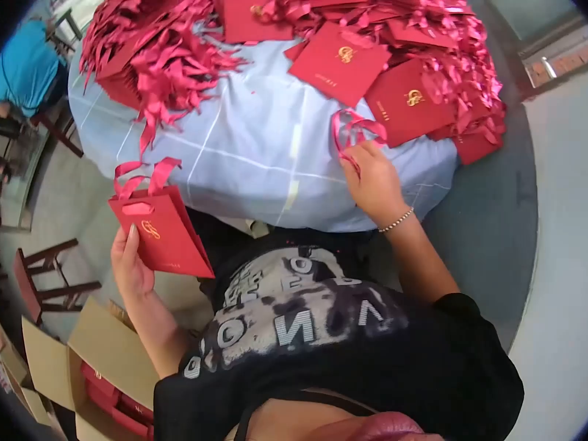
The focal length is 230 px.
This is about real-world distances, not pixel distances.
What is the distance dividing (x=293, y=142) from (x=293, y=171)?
4.6 centimetres

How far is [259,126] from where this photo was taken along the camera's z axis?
1.081 feet

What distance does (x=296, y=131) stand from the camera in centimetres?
34.3

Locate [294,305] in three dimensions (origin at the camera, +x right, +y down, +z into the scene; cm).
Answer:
(0.0, 7.5, 18.9)

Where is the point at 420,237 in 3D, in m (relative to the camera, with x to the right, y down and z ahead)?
(0.186, 0.025, 0.295)

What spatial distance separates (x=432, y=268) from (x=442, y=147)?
0.961 feet

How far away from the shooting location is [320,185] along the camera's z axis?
13.92 inches

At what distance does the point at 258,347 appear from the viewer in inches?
6.17

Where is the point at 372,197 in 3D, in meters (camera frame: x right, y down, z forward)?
(0.108, -0.032, 0.297)

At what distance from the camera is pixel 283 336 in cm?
16.6

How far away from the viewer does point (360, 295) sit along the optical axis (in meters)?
0.19

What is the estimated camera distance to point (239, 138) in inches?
12.59

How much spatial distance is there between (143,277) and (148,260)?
3.0 centimetres

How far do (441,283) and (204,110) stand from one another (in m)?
0.45

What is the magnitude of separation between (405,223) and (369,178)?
8.0cm

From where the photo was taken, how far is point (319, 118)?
1.145 ft

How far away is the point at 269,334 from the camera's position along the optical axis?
164 millimetres
